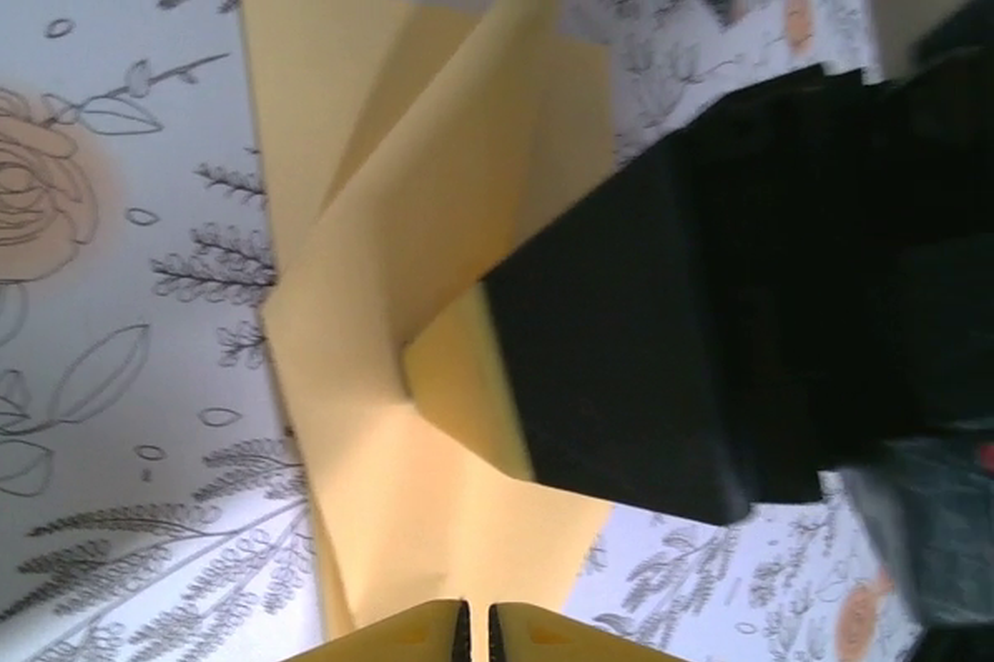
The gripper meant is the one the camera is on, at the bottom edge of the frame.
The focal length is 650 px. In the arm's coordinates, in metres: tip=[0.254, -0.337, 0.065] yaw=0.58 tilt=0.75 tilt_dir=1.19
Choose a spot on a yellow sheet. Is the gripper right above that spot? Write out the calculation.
Yellow sheet: pixel (426, 133)
Going straight down, the gripper lands at: (334, 553)
Offset right in the image ≈ 0.023 m
Offset up in the image ≈ 0.089 m
Image right, in the arm's axes = (cos(yaw), sin(yaw)) = (cos(0.58), sin(0.58)) = (0.836, 0.548)
Image up, in the arm's axes = (-sin(yaw), cos(yaw)) = (-0.548, 0.836)
Move = offset right × image right + offset up × image up = 0.023 × (0.836, 0.548) + 0.089 × (-0.548, 0.836) = (-0.030, 0.087) m
Target = tip + move = (0.254, -0.337) + (-0.030, 0.087) = (0.224, -0.250) m
Length of the move = √((-0.030)² + 0.087²) = 0.092 m
Lined up (within 0.02 m)? 0.092 ≥ 0.02, so no
